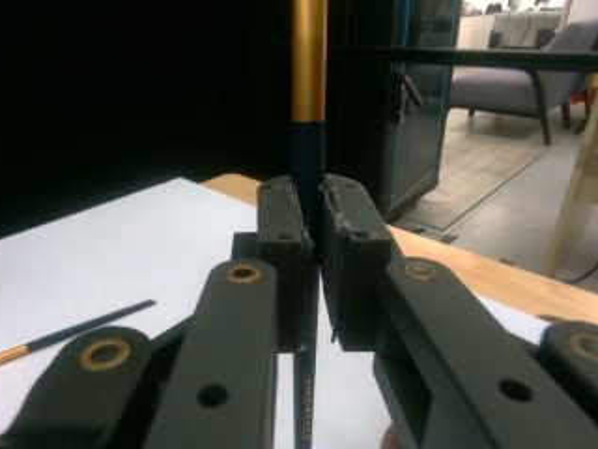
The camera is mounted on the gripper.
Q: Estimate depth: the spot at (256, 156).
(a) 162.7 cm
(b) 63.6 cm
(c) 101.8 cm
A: (a)
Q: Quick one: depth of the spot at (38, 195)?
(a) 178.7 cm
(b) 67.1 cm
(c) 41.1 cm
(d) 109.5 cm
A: (d)
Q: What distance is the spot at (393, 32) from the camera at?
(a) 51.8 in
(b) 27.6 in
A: (a)
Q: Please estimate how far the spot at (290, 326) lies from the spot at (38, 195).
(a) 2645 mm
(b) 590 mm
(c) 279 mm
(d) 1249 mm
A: (d)
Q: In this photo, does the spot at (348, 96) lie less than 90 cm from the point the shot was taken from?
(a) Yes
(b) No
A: (b)
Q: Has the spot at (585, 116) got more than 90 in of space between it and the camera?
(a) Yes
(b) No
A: (a)
